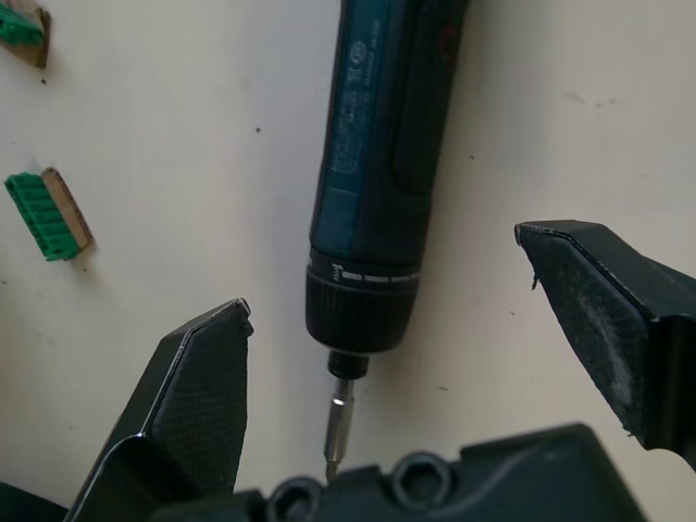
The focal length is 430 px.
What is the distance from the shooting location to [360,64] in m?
0.118

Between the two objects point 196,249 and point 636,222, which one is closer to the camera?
point 636,222

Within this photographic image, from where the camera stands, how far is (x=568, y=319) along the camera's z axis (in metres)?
0.084

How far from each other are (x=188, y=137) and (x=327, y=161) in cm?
7.4

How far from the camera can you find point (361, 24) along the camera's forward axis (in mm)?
116

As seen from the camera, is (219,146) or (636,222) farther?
(219,146)

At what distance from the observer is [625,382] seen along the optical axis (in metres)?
0.068

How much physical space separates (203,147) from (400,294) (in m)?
0.098

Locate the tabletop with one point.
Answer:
[175, 143]

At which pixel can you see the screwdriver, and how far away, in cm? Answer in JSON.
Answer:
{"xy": [386, 185], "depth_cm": 12.4}

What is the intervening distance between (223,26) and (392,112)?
8.2cm

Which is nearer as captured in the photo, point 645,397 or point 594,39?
point 645,397

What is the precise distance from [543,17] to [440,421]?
0.136 meters

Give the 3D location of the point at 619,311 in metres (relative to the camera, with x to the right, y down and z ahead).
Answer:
(0.043, 0.008, 0.066)

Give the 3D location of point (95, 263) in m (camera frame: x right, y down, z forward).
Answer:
(-0.119, 0.003, 0.200)

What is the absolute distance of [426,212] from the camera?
13.2 cm

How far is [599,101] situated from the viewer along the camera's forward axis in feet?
0.401

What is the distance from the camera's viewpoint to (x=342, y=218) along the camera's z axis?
128mm

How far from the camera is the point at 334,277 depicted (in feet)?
0.431
